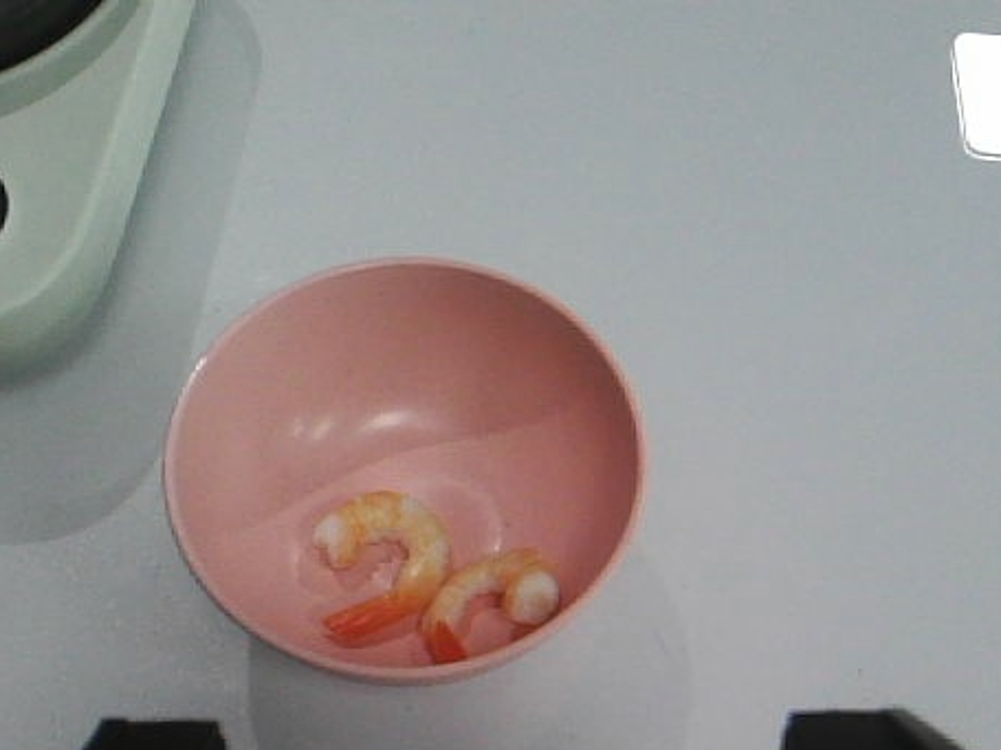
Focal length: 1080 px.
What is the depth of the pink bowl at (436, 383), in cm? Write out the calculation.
Real size ≈ 13.0 cm
Opposite edges: (309, 660), (502, 275)
Size in pixels = √((502 - 309)² + (660 - 275)²) = 431 px
Distance from the camera = focal length × real size / size in pixels = 1080 × 13.0 / 431 = 32.6 cm
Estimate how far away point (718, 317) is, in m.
0.399
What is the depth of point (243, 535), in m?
0.327
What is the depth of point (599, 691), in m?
0.336
